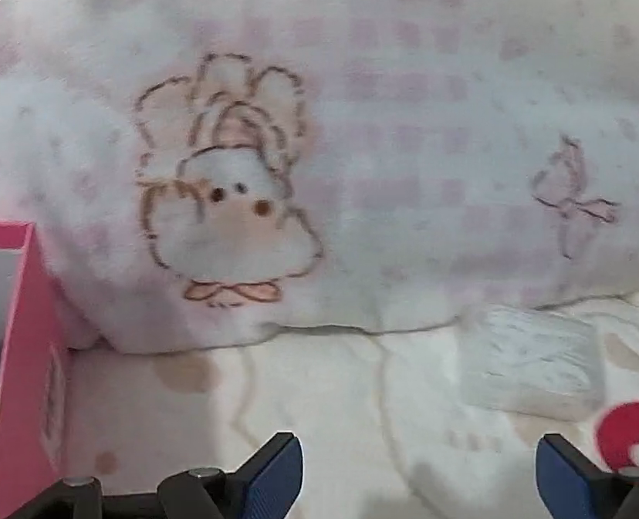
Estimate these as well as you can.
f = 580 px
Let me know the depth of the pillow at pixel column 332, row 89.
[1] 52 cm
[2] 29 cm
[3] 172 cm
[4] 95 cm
[2] 29 cm
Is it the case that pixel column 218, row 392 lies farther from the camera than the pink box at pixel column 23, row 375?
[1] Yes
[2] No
[1] Yes
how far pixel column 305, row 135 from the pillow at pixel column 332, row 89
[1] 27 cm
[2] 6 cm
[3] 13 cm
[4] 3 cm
[4] 3 cm
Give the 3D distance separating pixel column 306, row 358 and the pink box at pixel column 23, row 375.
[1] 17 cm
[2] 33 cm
[1] 17 cm
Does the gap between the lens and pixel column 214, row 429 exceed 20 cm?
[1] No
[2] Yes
[2] Yes
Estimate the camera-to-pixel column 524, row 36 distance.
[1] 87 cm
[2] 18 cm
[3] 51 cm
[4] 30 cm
[4] 30 cm
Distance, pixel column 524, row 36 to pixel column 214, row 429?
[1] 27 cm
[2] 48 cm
[1] 27 cm
